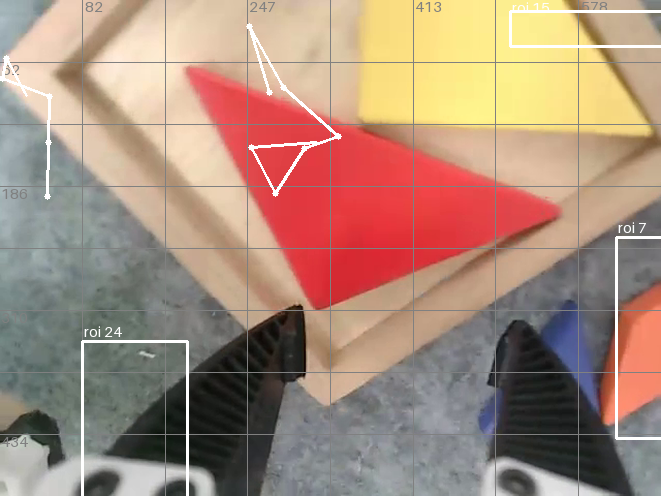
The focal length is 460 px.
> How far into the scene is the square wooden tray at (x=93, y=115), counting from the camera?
11.4 cm
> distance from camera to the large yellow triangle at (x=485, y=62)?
10.6 cm
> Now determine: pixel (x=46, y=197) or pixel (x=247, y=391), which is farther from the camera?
pixel (x=46, y=197)
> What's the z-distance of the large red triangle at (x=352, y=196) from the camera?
11.6 cm
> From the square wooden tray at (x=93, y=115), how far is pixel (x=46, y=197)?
3.1 cm
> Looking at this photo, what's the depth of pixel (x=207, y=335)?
14.2 cm
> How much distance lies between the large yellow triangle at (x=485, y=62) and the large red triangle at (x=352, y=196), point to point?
4.3 cm
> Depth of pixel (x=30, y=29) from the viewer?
11.4 cm
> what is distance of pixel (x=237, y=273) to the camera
12.7 cm
